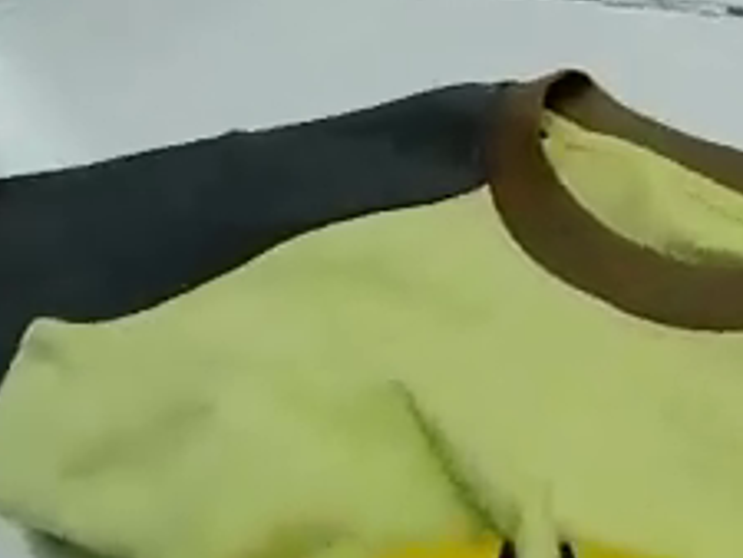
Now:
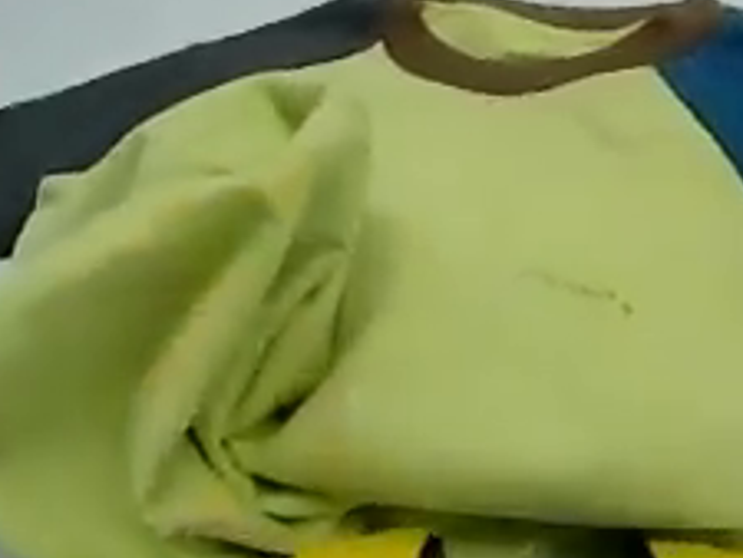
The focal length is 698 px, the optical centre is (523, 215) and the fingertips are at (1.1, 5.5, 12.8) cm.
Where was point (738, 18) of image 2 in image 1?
out of view
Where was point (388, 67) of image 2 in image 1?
[499, 239]
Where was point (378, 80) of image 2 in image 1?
[485, 263]
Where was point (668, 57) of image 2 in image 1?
out of view
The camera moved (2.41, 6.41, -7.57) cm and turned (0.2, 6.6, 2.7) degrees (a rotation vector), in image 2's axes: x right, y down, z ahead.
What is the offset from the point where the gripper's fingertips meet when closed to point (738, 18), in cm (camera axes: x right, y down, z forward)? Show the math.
Match in image 1: out of view, so can't triangulate
Estimated depth: about 23.0 cm
Right of the camera: about 7.5 cm
Down from the camera: about -6.9 cm
Offset = (right, down, depth) - fingertips = (7.5, -6.9, 23.0) - (1.1, 5.5, 12.8) = (6.4, -12.4, 10.2) cm
Would closing now pinch that exact spot? no
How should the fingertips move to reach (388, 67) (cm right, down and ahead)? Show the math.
Match in image 1: (499, 239)
Lens distortion: small
Corrected for the turn = (499, 239) rotated by (-0.2, -6.6, -2.7) degrees = (419, 245)
Shift in y = 245 - 67 = 178 px
Pixels from centre = 245 - 215 = 30 px
Depth = (focal length * move down - pixels from centre * move ahead) / shift = (698 * 6.41 - 30 * (-7.57)) / 178 = (4474.18 - (-227.1)) / 178 = 4701.28 / 178 = 26.4 cm
Right of the camera: about -5.3 cm
Down from the camera: about -5.8 cm
Offset = (right, down, depth) - fingertips = (-5.3, -5.8, 26.4) - (1.1, 5.5, 12.8) = (-6.4, -11.3, 13.6) cm
Would closing now pinch that exact spot? no
